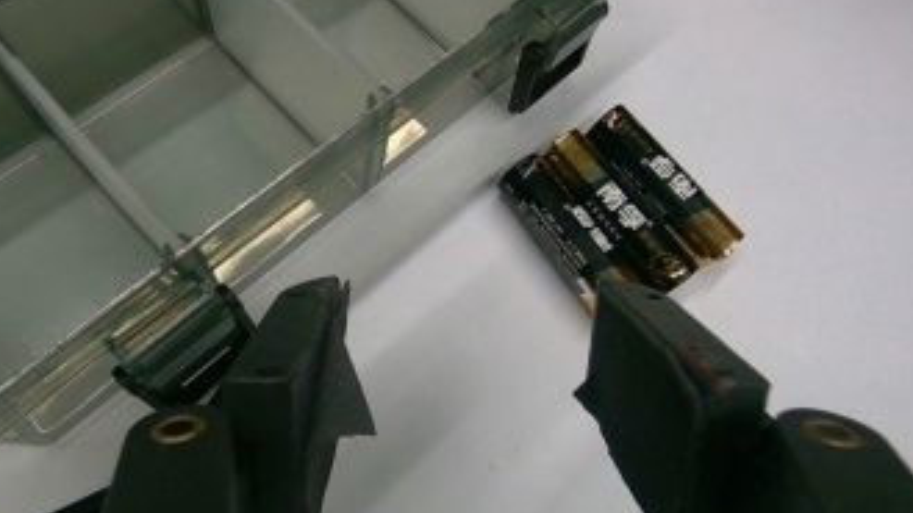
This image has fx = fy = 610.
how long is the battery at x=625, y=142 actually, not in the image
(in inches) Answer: 1.9 inches.
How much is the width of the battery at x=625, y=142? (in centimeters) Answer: 1.1 centimeters.
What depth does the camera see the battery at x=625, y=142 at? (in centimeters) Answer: 15.9 centimeters.
